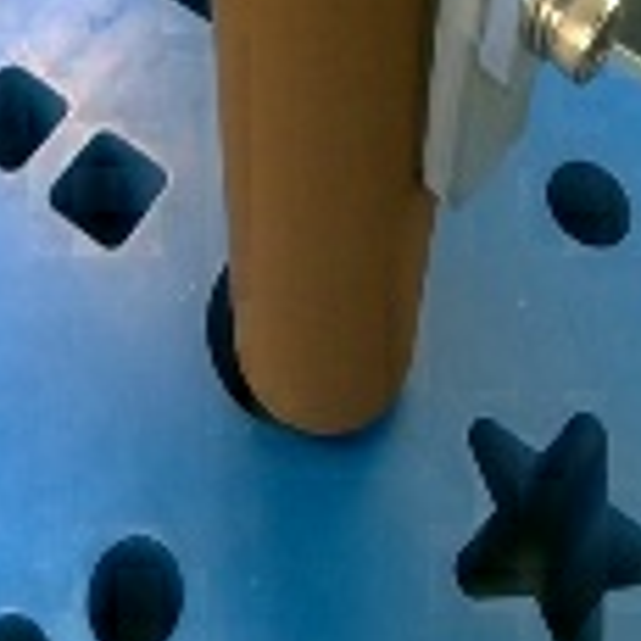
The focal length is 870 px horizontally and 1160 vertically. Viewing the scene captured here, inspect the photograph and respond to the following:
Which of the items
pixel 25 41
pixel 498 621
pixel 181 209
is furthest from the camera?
pixel 25 41

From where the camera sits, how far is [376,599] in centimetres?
17.9

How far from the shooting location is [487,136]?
127 mm

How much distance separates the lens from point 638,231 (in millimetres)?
225

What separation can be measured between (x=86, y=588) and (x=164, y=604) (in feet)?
0.069

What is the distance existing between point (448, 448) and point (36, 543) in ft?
0.288

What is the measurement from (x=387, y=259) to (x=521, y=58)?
4.0 cm

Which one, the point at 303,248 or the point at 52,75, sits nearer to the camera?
the point at 303,248

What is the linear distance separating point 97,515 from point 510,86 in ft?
0.358

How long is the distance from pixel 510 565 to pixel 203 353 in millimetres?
95

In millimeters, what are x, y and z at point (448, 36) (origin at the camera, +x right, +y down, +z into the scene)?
(17, -28, 112)

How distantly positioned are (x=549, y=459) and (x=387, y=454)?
4.0cm

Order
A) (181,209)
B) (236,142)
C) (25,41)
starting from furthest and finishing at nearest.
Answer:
(25,41) > (181,209) > (236,142)

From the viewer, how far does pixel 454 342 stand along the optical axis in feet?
0.676

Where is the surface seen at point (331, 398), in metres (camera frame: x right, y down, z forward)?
(0.002, 0.011, 0.171)

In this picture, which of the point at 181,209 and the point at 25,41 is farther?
the point at 25,41

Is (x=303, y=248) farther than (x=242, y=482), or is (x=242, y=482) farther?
(x=242, y=482)

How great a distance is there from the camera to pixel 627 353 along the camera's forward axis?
0.686 ft

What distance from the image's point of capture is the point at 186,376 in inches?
7.74

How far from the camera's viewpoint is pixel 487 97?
121mm

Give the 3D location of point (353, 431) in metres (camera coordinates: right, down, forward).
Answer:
(0.007, 0.018, 0.194)

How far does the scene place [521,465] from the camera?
0.200 meters

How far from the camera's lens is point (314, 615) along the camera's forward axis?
17.6 cm
